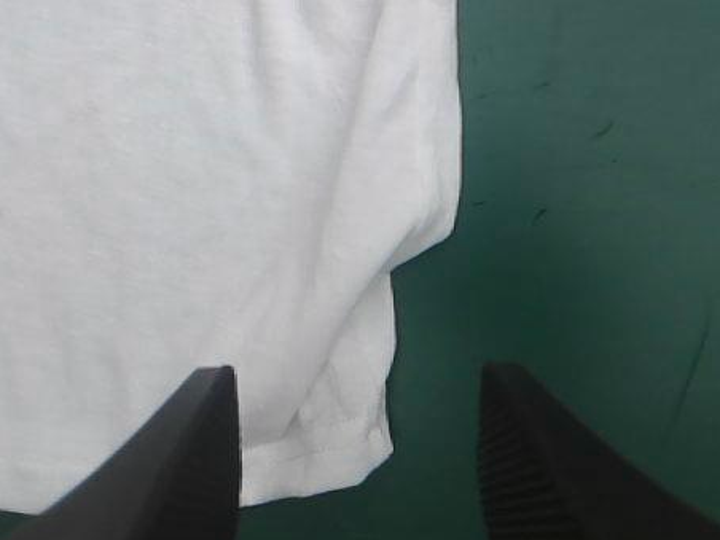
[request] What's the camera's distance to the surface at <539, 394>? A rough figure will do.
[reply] approximately 0.11 m
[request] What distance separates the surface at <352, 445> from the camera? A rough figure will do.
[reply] approximately 0.25 m
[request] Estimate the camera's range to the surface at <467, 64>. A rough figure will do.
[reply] approximately 0.25 m
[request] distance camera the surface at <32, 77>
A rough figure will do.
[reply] approximately 0.27 m
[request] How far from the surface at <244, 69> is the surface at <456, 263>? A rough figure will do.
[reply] approximately 0.09 m
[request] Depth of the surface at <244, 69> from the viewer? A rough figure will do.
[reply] approximately 0.25 m
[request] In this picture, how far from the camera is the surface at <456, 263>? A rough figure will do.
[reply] approximately 0.26 m
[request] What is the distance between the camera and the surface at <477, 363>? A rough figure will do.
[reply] approximately 0.26 m
